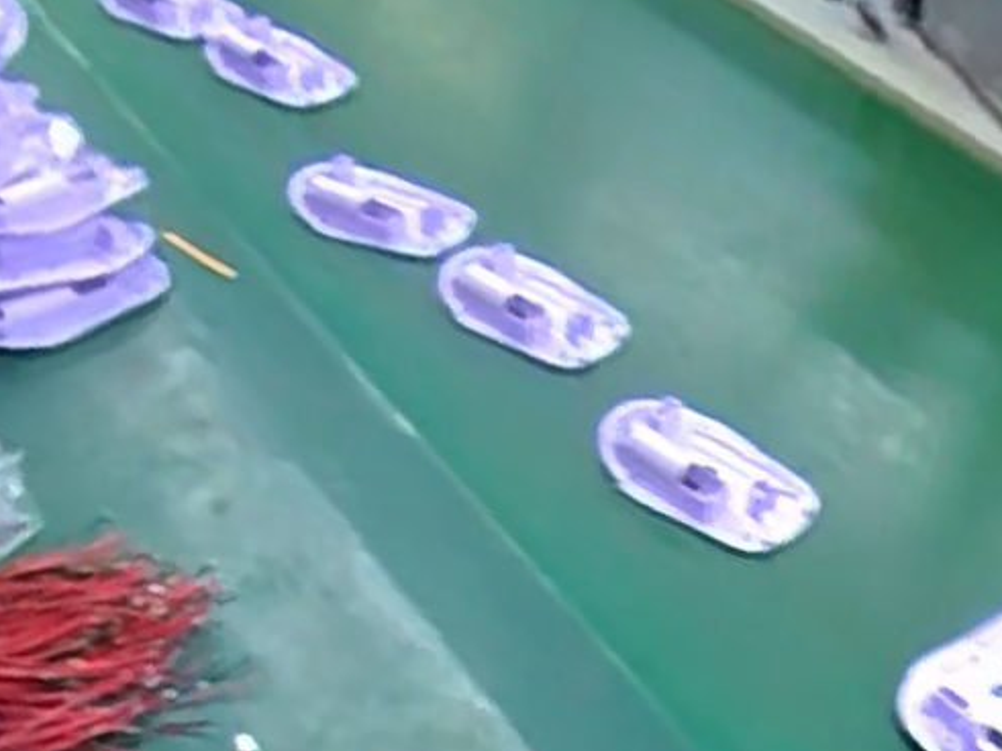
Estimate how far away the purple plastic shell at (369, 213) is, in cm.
74.3
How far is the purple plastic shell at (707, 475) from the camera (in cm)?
62.3
